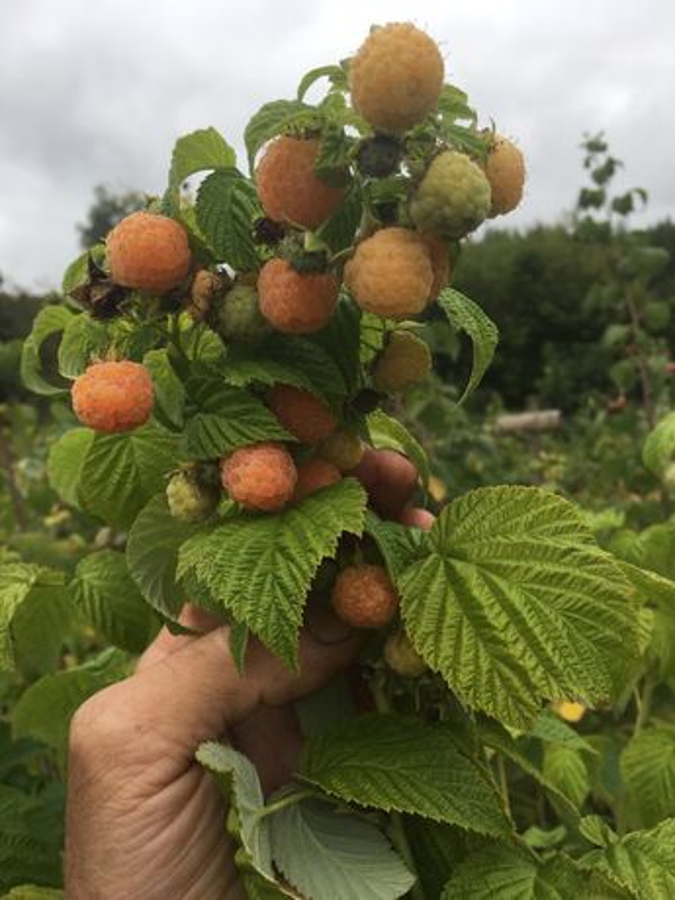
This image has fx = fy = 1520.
Question: Does a 0.03 m opening suffice to grasp the unripe green berry located at (x=450, y=196) across its width? Answer in JSON.
Answer: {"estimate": true}

Question: What would you say the width of the yellow raspberry located at (x=396, y=77) is (m)? Answer in JSON.
Answer: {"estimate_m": 0.020}

Question: Quick one: is the green leaf located at (x=517, y=605) under 0.03 m wide? Answer in JSON.
Answer: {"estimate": false}

